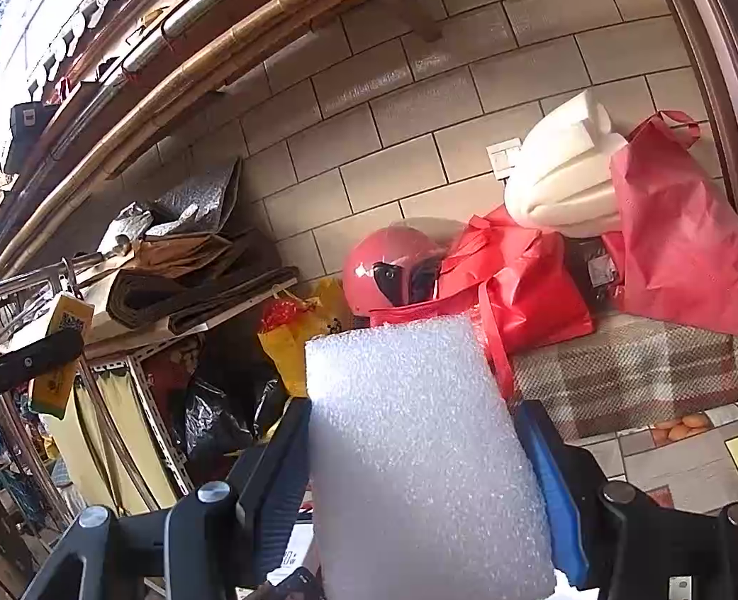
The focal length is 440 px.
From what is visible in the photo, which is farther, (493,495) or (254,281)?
(254,281)

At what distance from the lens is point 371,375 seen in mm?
124

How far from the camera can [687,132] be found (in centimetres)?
68.8

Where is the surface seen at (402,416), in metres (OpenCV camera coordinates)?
(0.008, 0.030, 0.111)

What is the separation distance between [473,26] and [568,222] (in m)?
0.559

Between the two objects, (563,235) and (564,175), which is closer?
(564,175)

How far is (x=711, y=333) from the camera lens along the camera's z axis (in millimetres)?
544

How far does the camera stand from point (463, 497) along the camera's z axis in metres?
0.092

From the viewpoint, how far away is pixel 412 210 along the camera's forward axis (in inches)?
43.17

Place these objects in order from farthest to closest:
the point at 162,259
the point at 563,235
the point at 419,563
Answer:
the point at 162,259 > the point at 563,235 > the point at 419,563

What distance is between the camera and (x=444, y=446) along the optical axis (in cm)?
10.3

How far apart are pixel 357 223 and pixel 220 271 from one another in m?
0.387

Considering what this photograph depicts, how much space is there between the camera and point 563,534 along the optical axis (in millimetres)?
71

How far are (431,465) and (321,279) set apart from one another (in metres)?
1.177

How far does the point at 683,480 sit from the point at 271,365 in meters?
1.015

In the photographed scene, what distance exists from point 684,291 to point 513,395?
36.2 cm

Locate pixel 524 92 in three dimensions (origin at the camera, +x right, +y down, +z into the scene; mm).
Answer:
(355, -489, 899)

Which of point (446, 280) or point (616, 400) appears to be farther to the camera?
point (446, 280)

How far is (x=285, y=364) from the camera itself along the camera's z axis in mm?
1045

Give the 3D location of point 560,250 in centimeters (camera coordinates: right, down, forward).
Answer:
(34.9, -9.1, 74.7)

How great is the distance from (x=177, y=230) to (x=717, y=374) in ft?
3.851

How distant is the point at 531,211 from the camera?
75.1 centimetres

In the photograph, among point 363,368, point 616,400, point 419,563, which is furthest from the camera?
point 616,400
